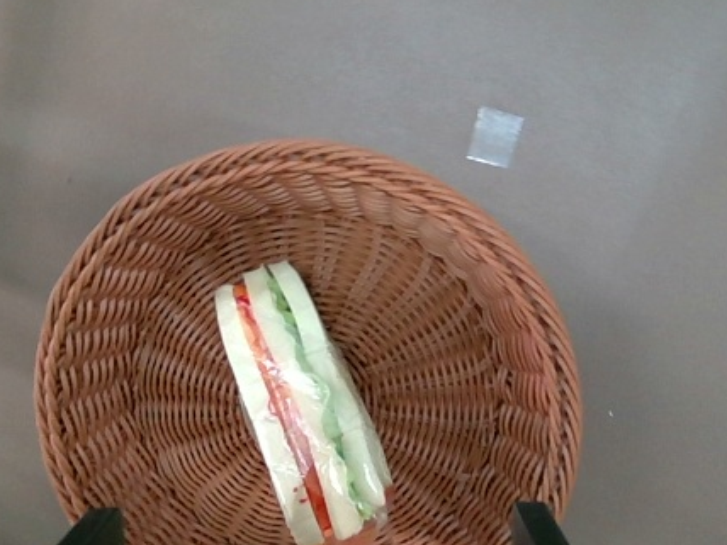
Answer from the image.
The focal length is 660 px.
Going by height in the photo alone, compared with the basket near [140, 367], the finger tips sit lower.
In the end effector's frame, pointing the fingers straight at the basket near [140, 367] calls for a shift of 12.2 cm left and 4.4 cm down.
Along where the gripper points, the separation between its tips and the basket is 23.1 cm.
